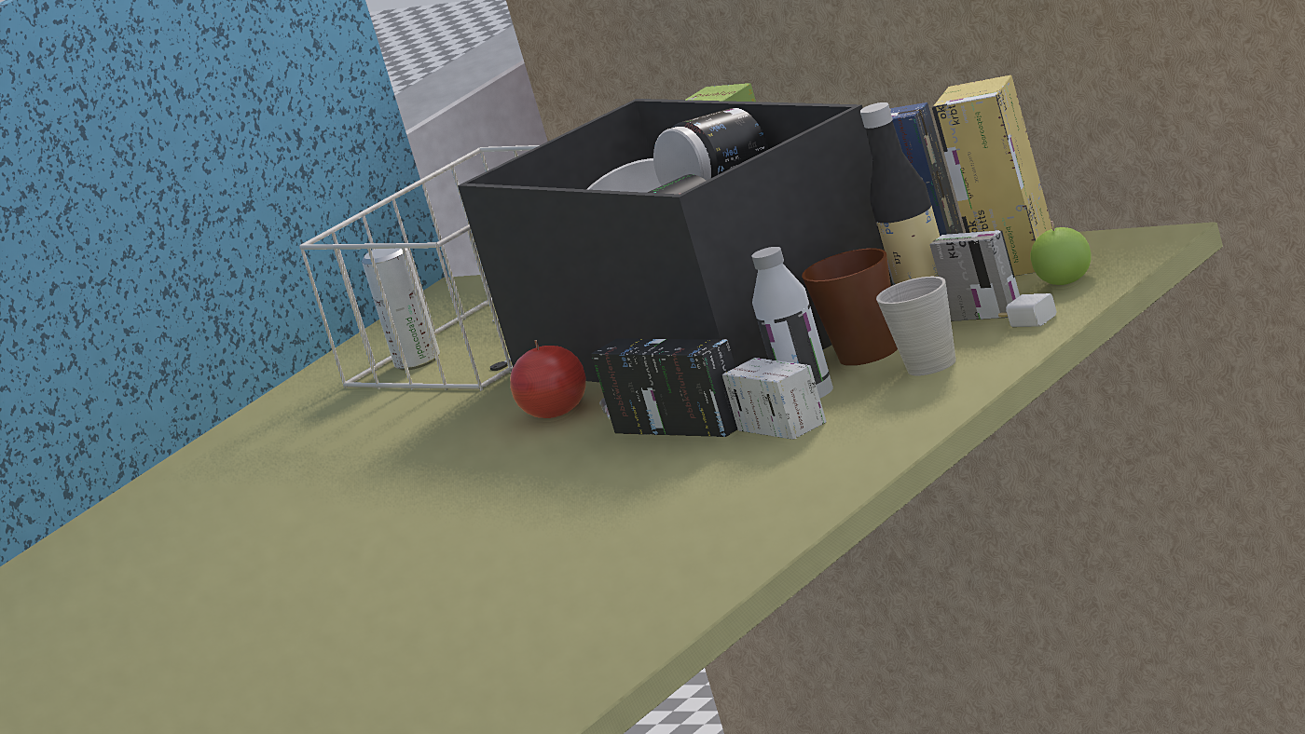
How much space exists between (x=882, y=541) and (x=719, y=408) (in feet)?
3.505

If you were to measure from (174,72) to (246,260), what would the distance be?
0.233 metres

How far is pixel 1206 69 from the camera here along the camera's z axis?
5.317 metres

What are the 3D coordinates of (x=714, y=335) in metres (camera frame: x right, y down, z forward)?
(0.063, -0.032, 4.928)

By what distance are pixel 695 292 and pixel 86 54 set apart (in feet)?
2.538

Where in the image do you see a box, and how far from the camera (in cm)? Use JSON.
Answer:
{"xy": [666, 386], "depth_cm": 485.3}

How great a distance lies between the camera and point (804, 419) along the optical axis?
476.3cm

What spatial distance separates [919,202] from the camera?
495.9 centimetres

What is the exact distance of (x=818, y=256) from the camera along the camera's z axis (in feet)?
16.397

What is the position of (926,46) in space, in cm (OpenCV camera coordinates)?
(31.3, -36.7, 551.7)

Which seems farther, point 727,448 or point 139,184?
point 139,184

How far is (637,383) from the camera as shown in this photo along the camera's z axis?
4.881 metres

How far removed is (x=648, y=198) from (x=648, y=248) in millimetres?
61

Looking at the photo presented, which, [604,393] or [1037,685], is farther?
[1037,685]

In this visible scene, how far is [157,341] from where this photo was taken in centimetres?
530.1

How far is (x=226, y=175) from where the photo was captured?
17.717 feet

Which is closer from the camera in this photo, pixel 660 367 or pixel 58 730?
pixel 58 730

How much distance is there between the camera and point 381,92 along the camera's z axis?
561.8 cm
